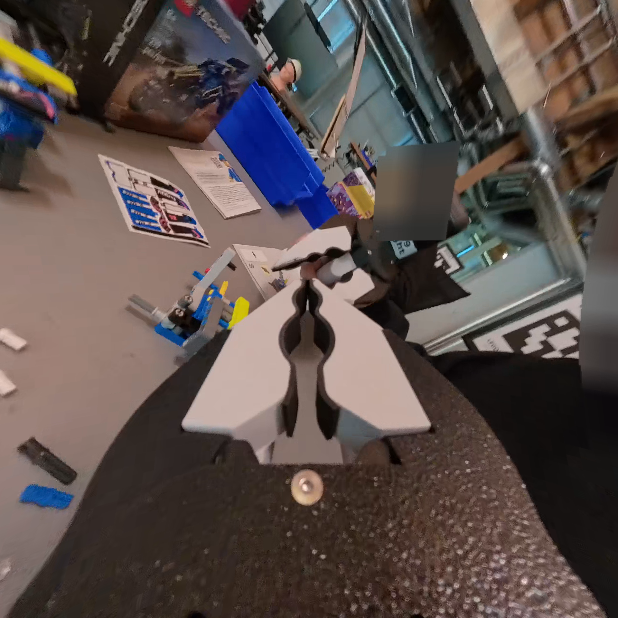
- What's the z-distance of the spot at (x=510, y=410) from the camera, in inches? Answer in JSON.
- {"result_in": 11.9}
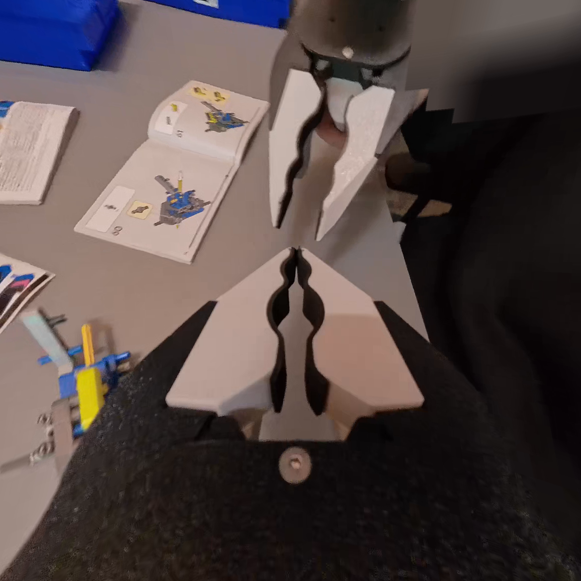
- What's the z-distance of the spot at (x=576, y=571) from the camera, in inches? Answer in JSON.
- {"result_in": 7.0}
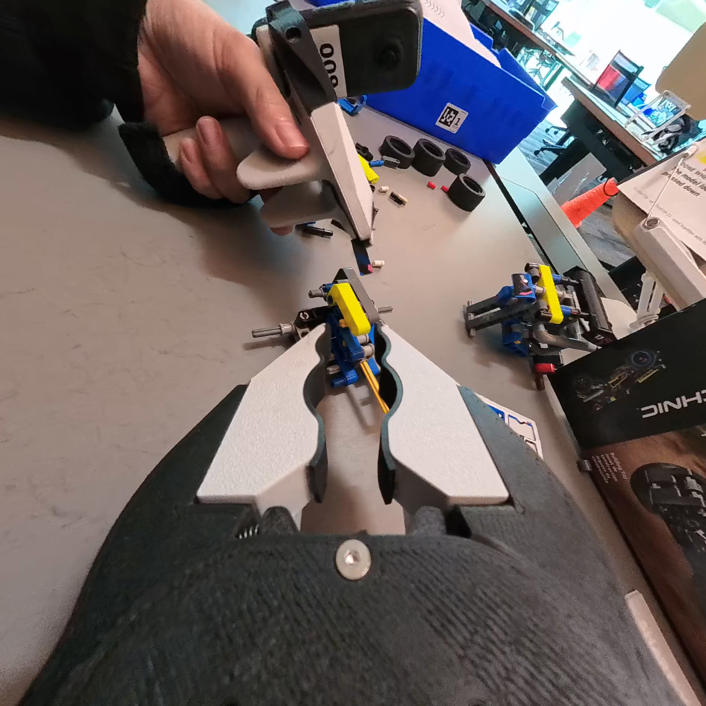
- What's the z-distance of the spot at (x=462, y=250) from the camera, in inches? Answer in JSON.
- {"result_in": 12.9}
